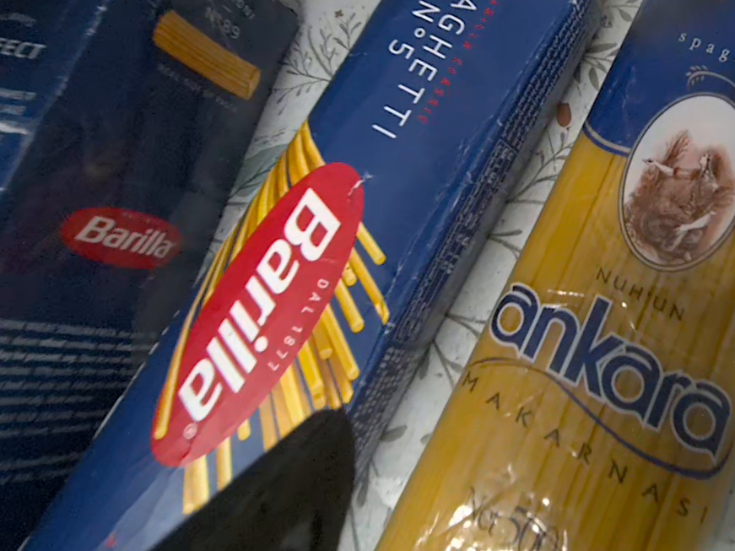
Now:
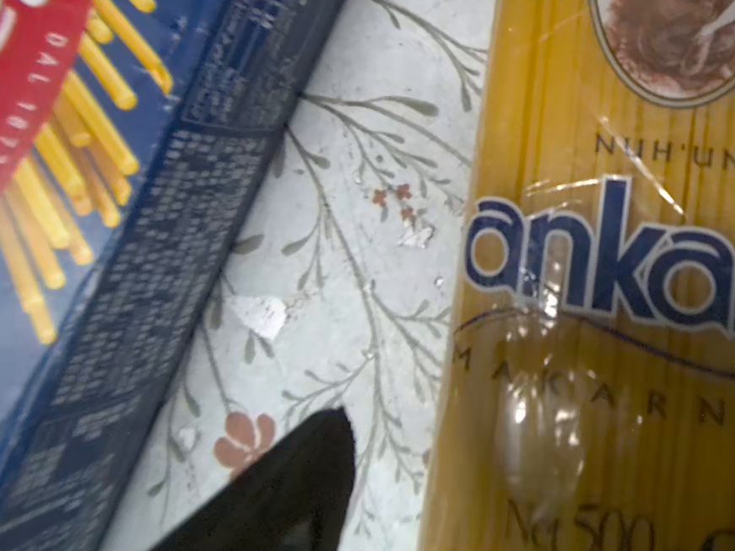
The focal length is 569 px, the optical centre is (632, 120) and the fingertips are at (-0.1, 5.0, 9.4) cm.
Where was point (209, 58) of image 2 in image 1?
[415, 296]
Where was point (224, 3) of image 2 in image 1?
[430, 259]
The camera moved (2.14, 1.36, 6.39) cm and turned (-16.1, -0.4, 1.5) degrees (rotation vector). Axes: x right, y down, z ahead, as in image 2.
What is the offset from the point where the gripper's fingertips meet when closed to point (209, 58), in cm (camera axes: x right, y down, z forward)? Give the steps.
Match in image 1: (415, 296)
Lens distortion: small
With the camera's turn undone = (415, 296) rotated by (16.1, 0.4, -1.5) degrees = (432, 136)
Disparity in x = 432 − 209 = 223 px
Pixels from centre = 432 − 632 = -200 px
Depth = (focal length × move right − pixels from centre × move ahead) ÷ disparity = (569 × 2.14 − (-200) × 6.39) ÷ 223 = (1217.66 − (-1278)) ÷ 223 = 2495.66 ÷ 223 = 11.2 cm
Right of the camera = (x − centre x) × depth ÷ focal length = (209 − 632) × 11.2 ÷ 569 = -8.3 cm
Down from the camera = (y − centre y) × depth ÷ focal length = (58 − 120) × 11.2 ÷ 569 = -1.2 cm
Offset = (right, down, depth) − fingertips = (-8.3, -1.2, 11.2) − (-0.1, 5.0, 9.4) = (-8.2, -6.2, 1.8) cm
Between the fingers? no
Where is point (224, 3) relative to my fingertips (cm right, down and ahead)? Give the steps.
Match in image 1: (430, 259)
Lens distortion: small
With the camera's turn undone = (430, 259) rotated by (16.1, 0.4, -1.5) degrees = (442, 101)
Disparity in x = 442 − 224 = 218 px
Pixels from centre = 442 − 632 = -190 px
Depth = (focal length × move right − pixels from centre × move ahead) ÷ disparity = (569 × 2.14 − (-190) × 6.39) ÷ 218 = (1217.66 − (-1214.1)) ÷ 218 = 2431.76 ÷ 218 = 11.2 cm
Right of the camera ≈ -8.1 cm
Down from the camera ≈ -2.1 cm
Offset = (right, down, depth) − fingertips = (-8.1, -2.1, 11.2) − (-0.1, 5.0, 9.4) = (-8.0, -7.1, 1.8) cm
Between the fingers? no
